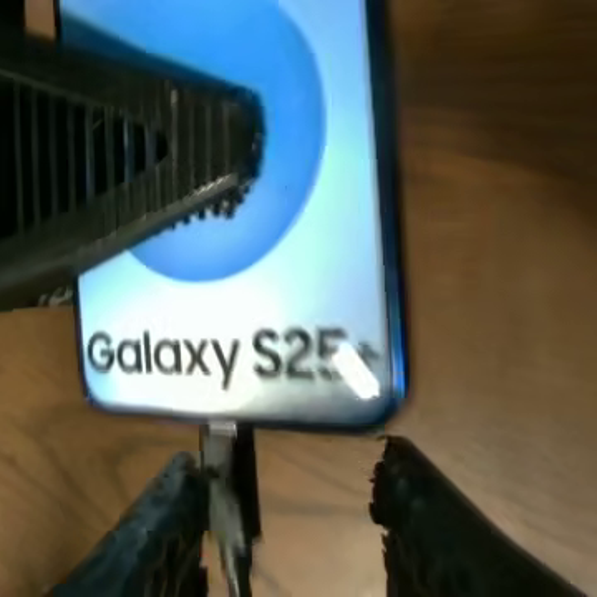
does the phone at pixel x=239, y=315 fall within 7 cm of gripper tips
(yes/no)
Yes.
